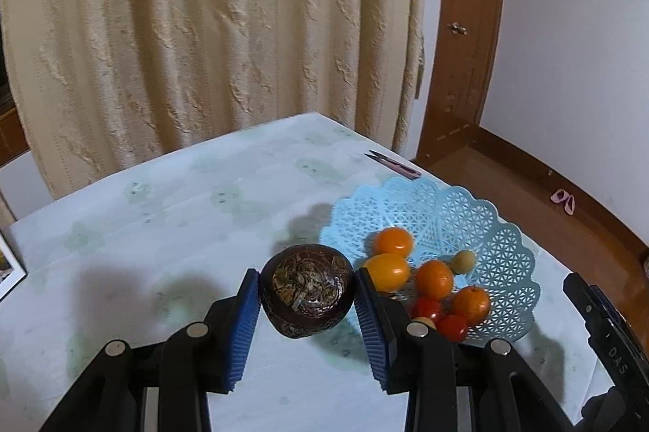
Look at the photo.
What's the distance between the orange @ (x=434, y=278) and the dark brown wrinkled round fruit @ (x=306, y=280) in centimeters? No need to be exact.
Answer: 17 cm
